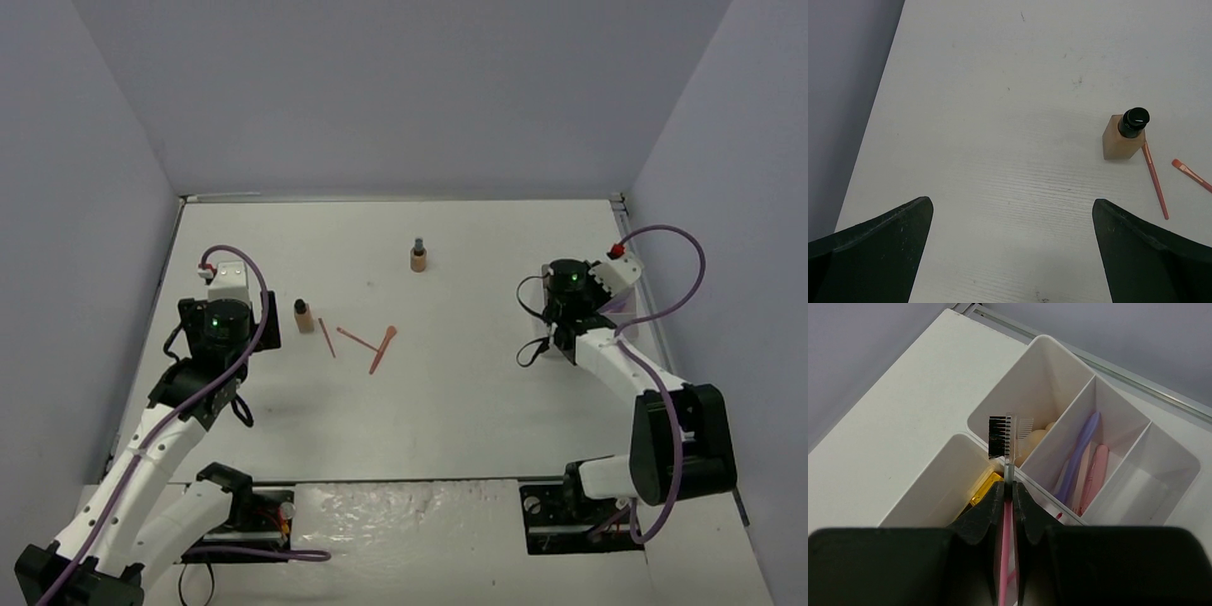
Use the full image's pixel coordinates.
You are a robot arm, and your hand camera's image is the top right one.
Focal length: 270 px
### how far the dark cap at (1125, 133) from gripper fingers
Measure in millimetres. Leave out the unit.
160

